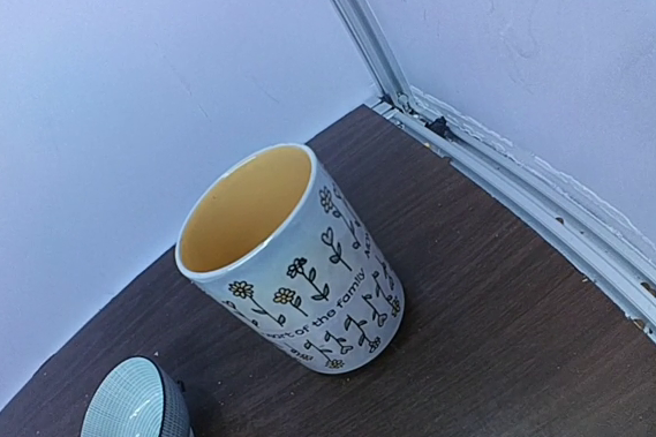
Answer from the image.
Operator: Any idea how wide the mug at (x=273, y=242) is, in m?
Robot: 0.079 meters.
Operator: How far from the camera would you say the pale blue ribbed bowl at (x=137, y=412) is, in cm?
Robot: 26.9 centimeters.
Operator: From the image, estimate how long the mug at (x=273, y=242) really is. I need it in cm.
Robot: 13.7 centimeters.
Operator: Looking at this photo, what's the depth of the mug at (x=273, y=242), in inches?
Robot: 6.2 inches.
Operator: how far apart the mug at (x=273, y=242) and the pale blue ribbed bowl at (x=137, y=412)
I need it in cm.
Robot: 21.9 centimeters.
